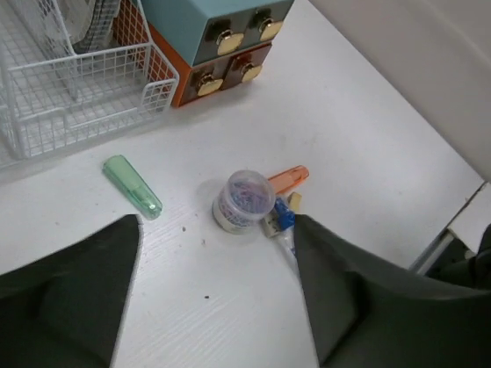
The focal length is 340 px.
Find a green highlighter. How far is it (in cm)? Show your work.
Pixel: (118, 169)
Edges: (109, 159), (158, 216)
Size in the image = √((158 − 109)² + (216 − 159)²) = 75 px
Actual size ≈ 8.6 cm
Distance from the camera = focal length × actual size / size in the image = 340 × 8.6 / 75 = 39.0 cm
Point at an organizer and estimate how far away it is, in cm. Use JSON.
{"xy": [25, 97], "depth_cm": 40.6}
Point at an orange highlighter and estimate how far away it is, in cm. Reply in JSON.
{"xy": [293, 176], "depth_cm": 47.2}
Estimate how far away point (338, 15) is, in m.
0.752
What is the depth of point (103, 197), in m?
0.378
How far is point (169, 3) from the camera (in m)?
0.387
